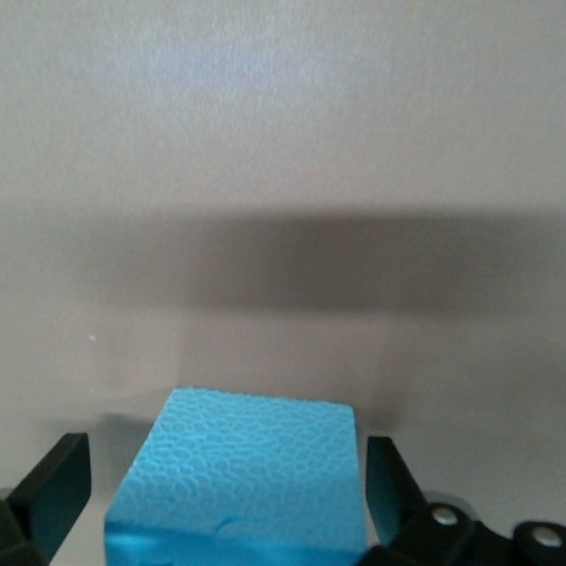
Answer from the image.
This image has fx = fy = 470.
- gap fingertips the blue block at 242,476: 4 cm
